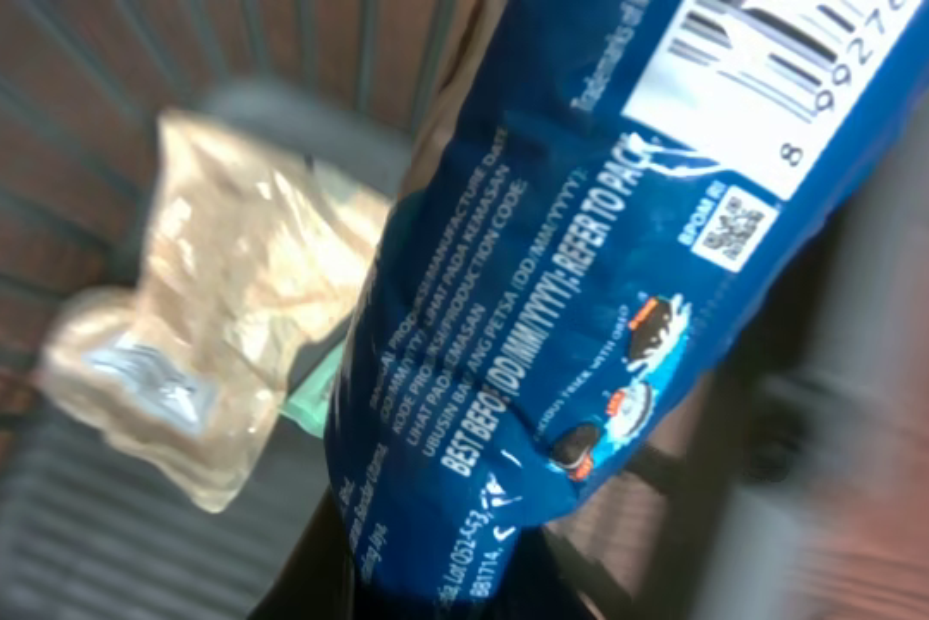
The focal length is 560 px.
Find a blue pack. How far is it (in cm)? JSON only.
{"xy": [676, 123], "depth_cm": 4.9}
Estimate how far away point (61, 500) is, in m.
0.335
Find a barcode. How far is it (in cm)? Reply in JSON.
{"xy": [761, 69], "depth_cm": 4.8}
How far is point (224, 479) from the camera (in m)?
0.326
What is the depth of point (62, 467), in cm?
33.7
